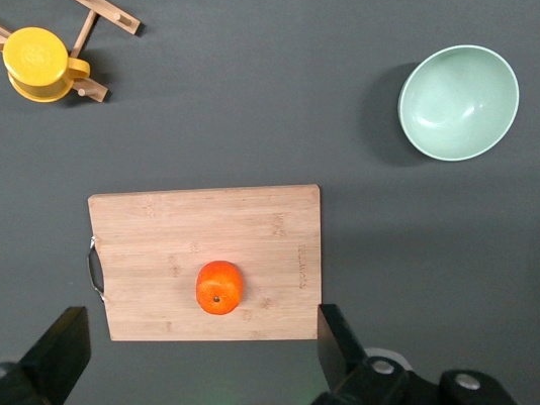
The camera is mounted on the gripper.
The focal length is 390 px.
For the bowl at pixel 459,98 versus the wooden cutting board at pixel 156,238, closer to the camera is the bowl.
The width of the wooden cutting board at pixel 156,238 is 323 millimeters.
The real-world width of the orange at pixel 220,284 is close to 64 millimeters.
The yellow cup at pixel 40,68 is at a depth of 435 millimeters.
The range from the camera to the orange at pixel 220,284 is 525 millimeters.
